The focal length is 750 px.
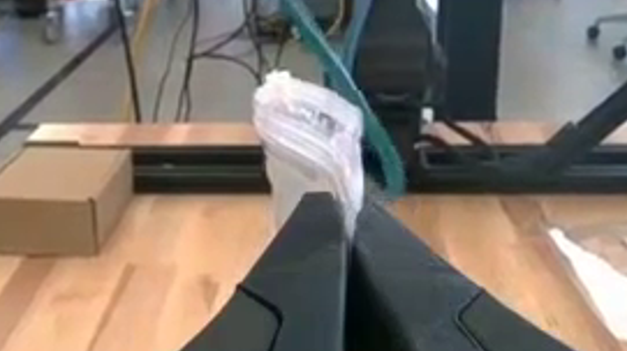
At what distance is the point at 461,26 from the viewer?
985 mm

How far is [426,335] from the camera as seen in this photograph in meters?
0.067

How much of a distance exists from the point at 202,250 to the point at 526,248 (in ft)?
0.860

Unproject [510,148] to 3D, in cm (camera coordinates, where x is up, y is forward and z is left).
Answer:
(2.7, 74.5, -19.1)

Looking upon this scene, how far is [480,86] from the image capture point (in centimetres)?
102.4

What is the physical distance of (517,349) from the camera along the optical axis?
6.4 centimetres

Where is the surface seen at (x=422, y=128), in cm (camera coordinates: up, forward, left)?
(4.9, 76.6, -10.9)

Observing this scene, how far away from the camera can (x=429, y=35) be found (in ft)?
2.098

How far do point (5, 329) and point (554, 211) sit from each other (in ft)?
1.506

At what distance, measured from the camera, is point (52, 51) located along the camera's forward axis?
378.5 centimetres

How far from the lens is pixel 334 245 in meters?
0.086

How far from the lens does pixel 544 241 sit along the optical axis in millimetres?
632

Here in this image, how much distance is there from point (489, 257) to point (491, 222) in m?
0.057

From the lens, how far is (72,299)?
0.557m

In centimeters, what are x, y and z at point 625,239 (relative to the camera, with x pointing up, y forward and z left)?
(-5.1, 63.5, -25.5)
